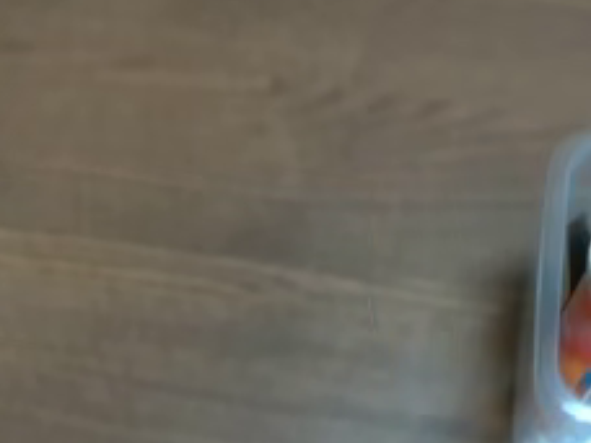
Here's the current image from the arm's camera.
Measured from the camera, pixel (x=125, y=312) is 43 centimetres away.
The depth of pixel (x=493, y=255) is 44 centimetres.
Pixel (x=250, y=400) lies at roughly 40 centimetres from the camera.
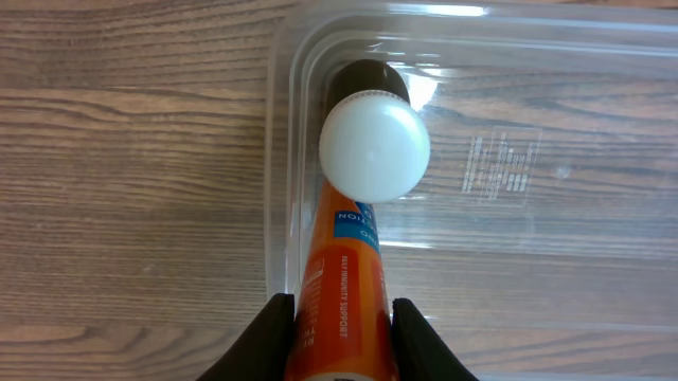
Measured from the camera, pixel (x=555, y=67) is 19 centimetres away.
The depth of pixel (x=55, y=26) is 18 centimetres.
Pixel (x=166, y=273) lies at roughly 23 centimetres from the camera.
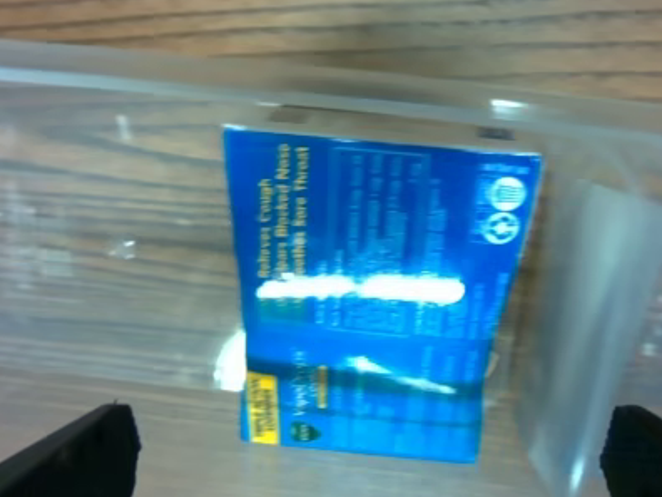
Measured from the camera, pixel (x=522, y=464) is 21 centimetres away.
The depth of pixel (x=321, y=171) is 14 centimetres.
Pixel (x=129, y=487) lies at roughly 10 centimetres from the camera.
